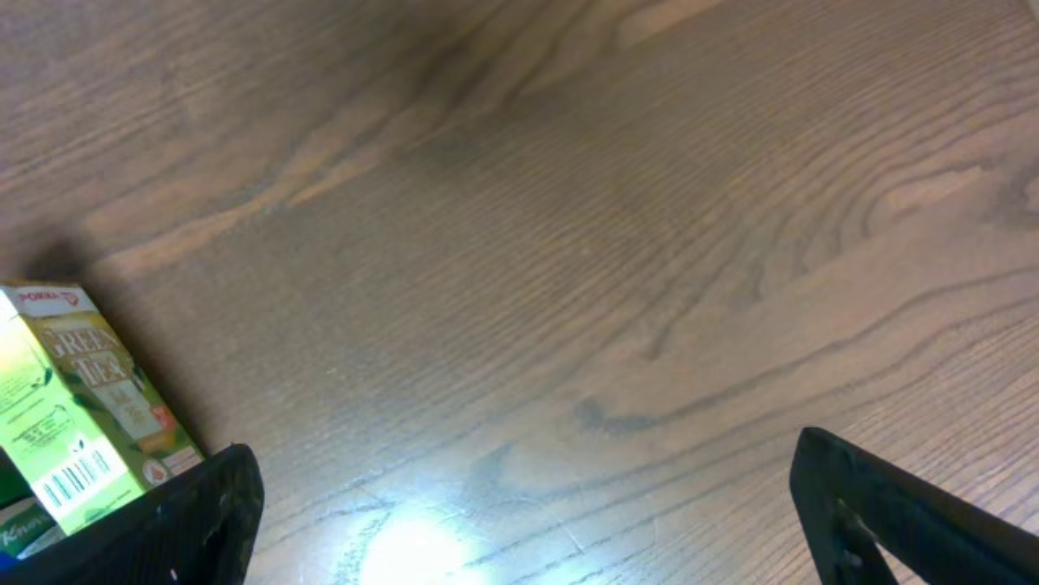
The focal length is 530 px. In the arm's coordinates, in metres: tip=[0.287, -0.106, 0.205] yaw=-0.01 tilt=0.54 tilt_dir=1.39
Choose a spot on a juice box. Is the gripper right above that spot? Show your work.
Juice box: at (94, 441)
Spot straight below the gripper: (479, 387)
Error right in the picture ≈ -0.175 m
Error up in the picture ≈ -0.020 m
Picture right, in the arm's axes = (cos(yaw), sin(yaw)) = (cos(-0.01), sin(-0.01)) = (1.000, -0.010)
Picture up, in the arm's axes = (-sin(yaw), cos(yaw)) = (0.010, 1.000)
Move = error right × picture right + error up × picture up = -0.175 × (1.000, -0.010) + (-0.020) × (0.010, 1.000) = (-0.175, -0.018) m
Target = tip + move = (0.287, -0.106) + (-0.175, -0.018) = (0.112, -0.124) m
Distance to move = √((-0.175)² + (-0.018)²) = 0.176 m
Lined up (within 0.02 m)? 0.176 ≥ 0.02, so no
